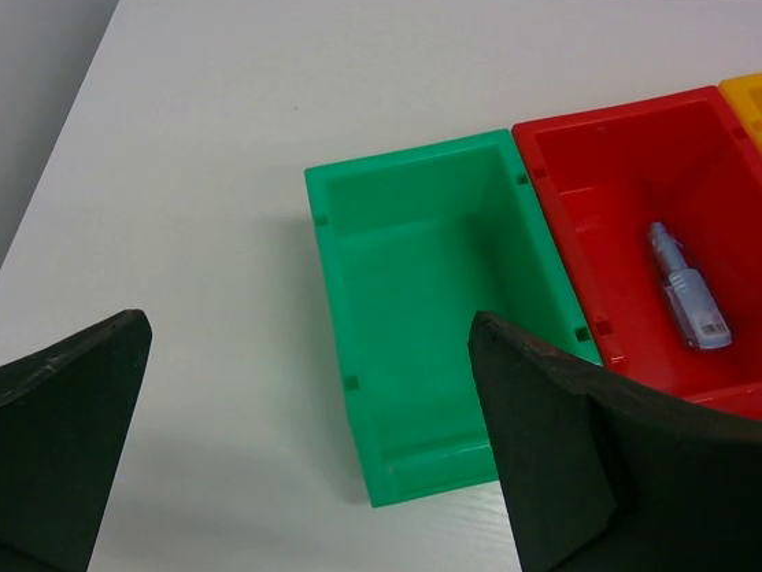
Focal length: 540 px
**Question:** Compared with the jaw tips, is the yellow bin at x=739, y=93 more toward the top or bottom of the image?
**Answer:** top

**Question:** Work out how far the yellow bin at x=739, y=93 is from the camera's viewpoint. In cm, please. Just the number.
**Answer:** 29.2

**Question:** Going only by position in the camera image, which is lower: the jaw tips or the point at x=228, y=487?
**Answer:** the point at x=228, y=487

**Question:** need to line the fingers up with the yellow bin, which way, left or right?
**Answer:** right

